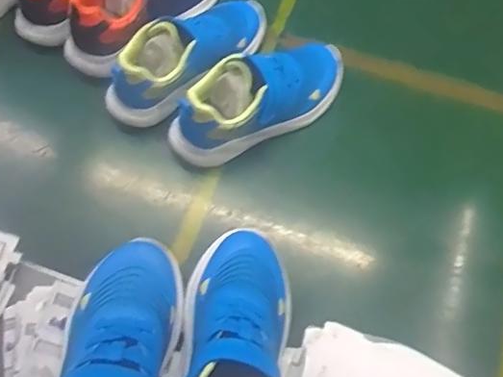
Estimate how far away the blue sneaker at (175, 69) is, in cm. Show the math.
Edges: (108, 112), (256, 2)
Real size across the line of sight: about 21.5 cm
Size in the image = sqrt((256 - 108)^2 + (112 - 2)^2) = 184 px
Focal length: about 550 px
Distance = focal length * real size / size in the image = 550 * 21.5 / 184 = 64.3 cm
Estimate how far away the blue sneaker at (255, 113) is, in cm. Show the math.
Edges: (168, 139), (342, 59)
Real size across the line of sight: about 21.5 cm
Size in the image = sqrt((342 - 168)^2 + (139 - 59)^2) = 192 px
Distance = focal length * real size / size in the image = 550 * 21.5 / 192 = 61.6 cm
